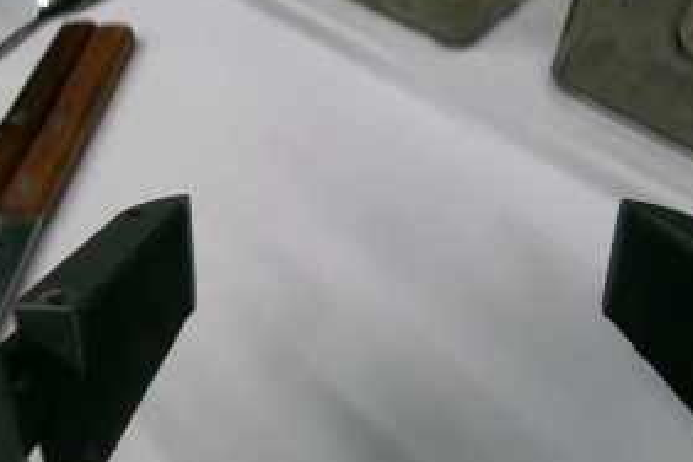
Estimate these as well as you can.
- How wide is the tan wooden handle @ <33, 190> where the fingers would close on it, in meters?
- Around 0.016 meters, I'd say.
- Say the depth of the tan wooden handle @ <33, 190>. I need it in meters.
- 0.170 meters.
